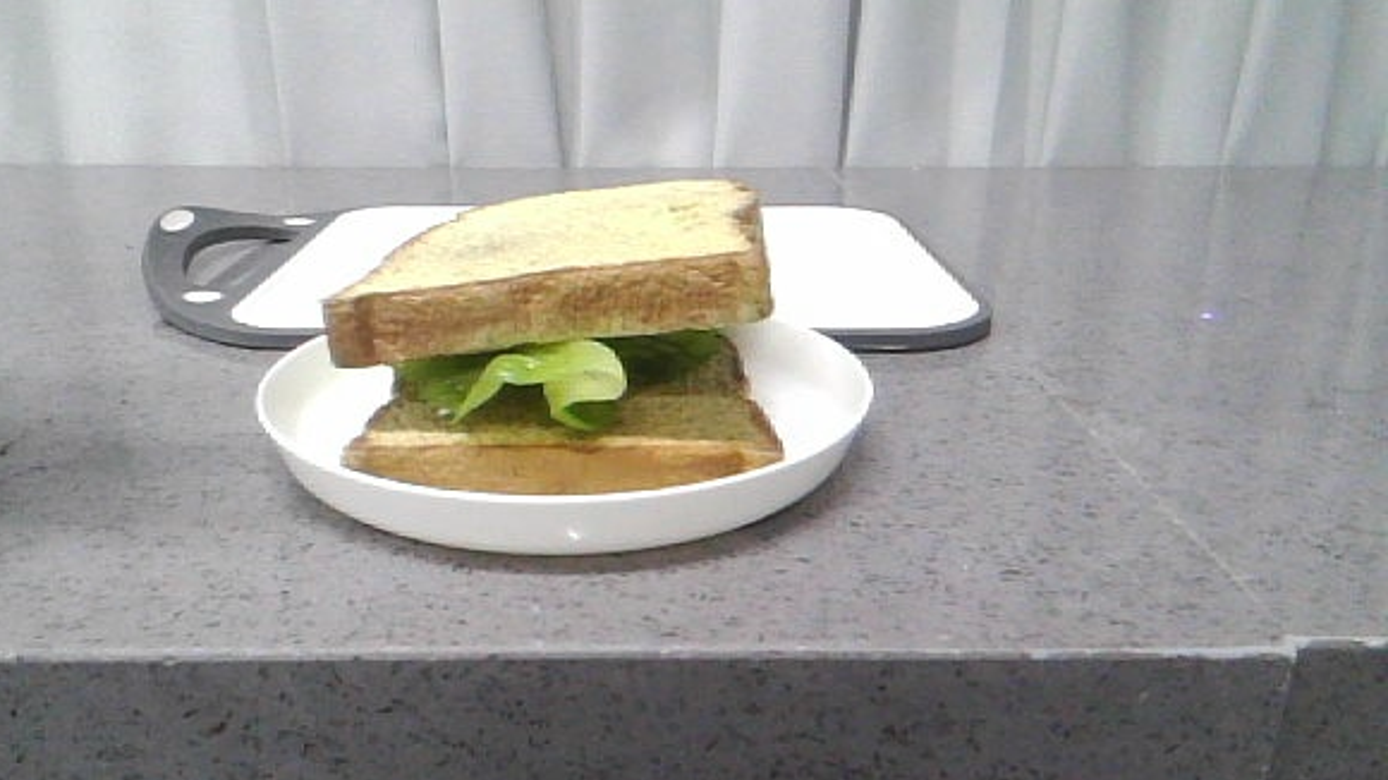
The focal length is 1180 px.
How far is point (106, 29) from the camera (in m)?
0.826
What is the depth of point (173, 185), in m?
0.864
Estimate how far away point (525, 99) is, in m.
0.821
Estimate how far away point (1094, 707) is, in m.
0.263
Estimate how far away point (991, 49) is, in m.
0.833
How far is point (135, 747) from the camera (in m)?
0.267
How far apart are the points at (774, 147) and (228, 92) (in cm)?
38.9
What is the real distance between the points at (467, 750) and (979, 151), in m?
0.720
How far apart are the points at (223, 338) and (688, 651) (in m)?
0.276
